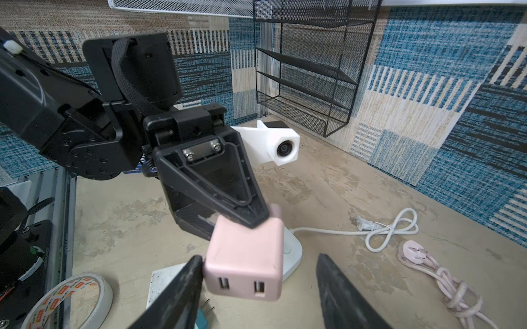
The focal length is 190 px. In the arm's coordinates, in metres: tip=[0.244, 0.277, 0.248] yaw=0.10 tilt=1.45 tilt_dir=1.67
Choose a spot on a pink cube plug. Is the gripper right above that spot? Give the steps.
Pink cube plug: at (245, 256)
Where the gripper would land: (258, 268)
Gap right in the image ≈ -0.007 m
Gap up in the image ≈ 0.002 m
Image right, in the arm's axes = (cos(yaw), sin(yaw)) = (cos(0.10), sin(0.10)) = (0.995, 0.100)
Image up, in the arm's axes = (-sin(yaw), cos(yaw)) = (-0.100, 0.995)
Move = gap right × image right + gap up × image up = -0.007 × (0.995, 0.100) + 0.002 × (-0.100, 0.995) = (-0.007, 0.001) m
New position = tip + move = (0.244, 0.277) + (-0.007, 0.001) = (0.237, 0.278) m
Distance to move = √((-0.007)² + 0.001²) = 0.007 m
Lined up (within 0.02 m)? 0.007 < 0.02, so yes
